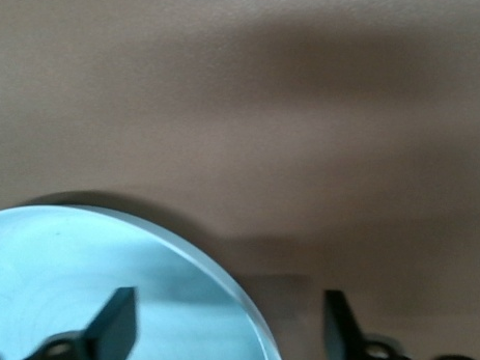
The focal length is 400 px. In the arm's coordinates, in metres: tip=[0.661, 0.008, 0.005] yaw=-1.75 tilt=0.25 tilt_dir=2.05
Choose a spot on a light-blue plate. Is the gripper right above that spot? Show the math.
Light-blue plate: at (23, 275)
Where the gripper would land: (235, 300)
Gap right in the image ≈ -0.102 m
Gap up in the image ≈ 0.001 m
Image right, in the arm's axes = (cos(yaw), sin(yaw)) = (cos(-1.75), sin(-1.75)) = (-0.178, -0.984)
Image up, in the arm's axes = (-sin(yaw), cos(yaw)) = (0.984, -0.178)
Move = gap right × image right + gap up × image up = -0.102 × (-0.178, -0.984) + 0.001 × (0.984, -0.178) = (0.019, 0.100) m
New position = tip + move = (0.661, 0.008) + (0.019, 0.100) = (0.680, 0.108) m
Distance to move = √(0.019² + 0.100²) = 0.102 m
Lined up (within 0.02 m)? 0.102 ≥ 0.02, so no
